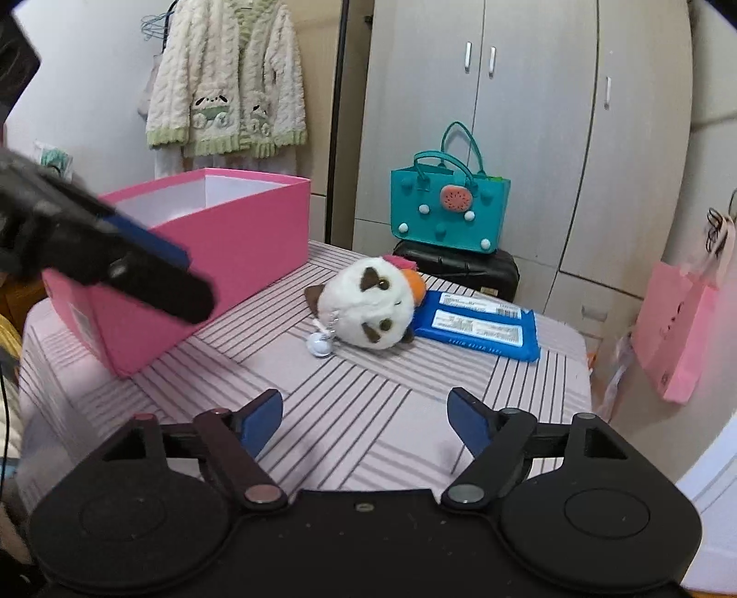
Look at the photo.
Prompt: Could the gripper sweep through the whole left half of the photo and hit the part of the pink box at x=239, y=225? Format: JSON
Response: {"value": "yes"}

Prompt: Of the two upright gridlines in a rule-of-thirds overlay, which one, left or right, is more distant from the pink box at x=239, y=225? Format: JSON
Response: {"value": "right"}

